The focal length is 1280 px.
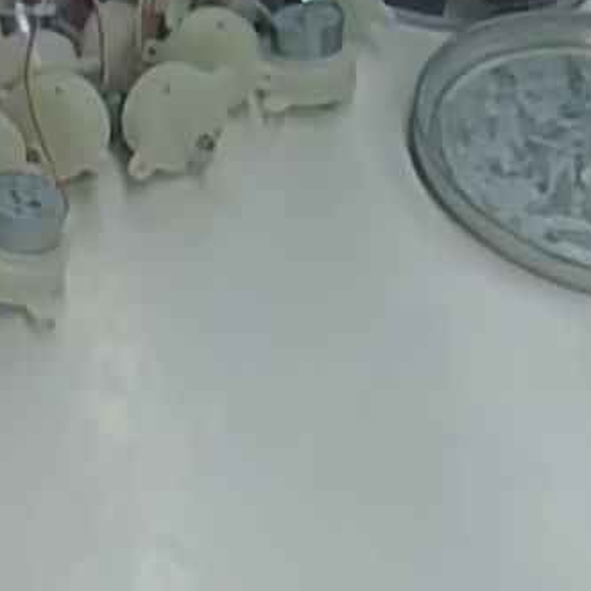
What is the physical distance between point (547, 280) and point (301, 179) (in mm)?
80

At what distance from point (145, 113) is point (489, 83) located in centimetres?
13.2

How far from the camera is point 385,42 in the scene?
45.1 centimetres

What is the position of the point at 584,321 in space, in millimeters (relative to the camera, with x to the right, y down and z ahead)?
(81, 7, 372)

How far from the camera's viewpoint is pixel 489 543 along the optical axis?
0.318 metres

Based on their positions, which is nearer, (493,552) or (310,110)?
(493,552)

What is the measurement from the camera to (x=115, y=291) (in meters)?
0.361

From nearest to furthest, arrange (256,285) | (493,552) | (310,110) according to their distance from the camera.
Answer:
(493,552), (256,285), (310,110)

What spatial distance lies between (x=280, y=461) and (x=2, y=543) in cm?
7.2

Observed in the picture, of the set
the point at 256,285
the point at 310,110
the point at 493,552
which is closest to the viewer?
the point at 493,552

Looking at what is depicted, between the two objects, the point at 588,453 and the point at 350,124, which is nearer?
the point at 588,453

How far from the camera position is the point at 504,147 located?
42.6 cm

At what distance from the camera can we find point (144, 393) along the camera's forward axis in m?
0.337

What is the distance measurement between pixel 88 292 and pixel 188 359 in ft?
0.118

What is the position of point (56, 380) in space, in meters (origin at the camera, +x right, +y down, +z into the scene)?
(-0.063, 0.023, 0.338)

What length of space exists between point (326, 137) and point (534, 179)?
6.7 centimetres

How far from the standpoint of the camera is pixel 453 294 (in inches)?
14.51

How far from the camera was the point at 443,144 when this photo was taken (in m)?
0.424

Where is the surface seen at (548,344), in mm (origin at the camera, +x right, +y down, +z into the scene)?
(69, 13, 361)

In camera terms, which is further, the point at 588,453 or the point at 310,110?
the point at 310,110

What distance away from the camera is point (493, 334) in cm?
36.0

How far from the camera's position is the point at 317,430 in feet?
1.102

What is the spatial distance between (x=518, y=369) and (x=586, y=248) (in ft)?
0.197
